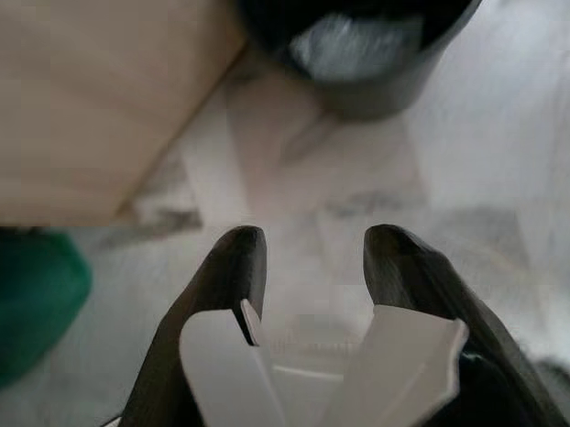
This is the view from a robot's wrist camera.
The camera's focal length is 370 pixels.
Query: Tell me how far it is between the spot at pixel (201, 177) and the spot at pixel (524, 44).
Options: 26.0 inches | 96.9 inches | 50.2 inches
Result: 26.0 inches
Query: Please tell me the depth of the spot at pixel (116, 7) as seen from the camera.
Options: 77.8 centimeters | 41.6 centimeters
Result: 41.6 centimeters
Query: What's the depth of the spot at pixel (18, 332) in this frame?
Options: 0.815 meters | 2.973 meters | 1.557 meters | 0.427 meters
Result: 0.815 meters
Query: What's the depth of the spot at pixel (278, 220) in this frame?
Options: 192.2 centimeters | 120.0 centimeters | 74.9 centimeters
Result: 74.9 centimeters
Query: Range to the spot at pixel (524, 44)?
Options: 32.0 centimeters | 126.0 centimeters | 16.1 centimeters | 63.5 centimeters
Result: 63.5 centimeters
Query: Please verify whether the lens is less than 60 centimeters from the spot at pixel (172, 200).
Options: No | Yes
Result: No
